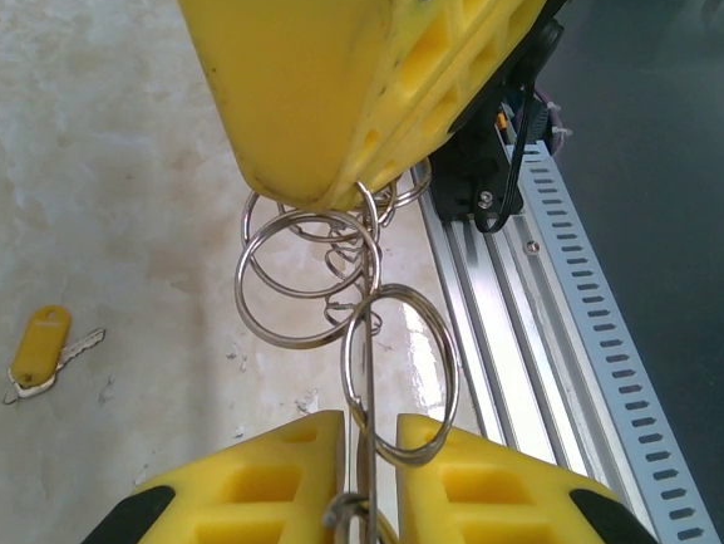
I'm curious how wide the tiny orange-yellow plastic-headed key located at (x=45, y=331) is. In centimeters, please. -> About 2.2 cm
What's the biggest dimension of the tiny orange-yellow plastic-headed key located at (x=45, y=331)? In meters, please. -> About 0.049 m
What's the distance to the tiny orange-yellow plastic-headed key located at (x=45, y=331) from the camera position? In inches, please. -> About 11.3 in
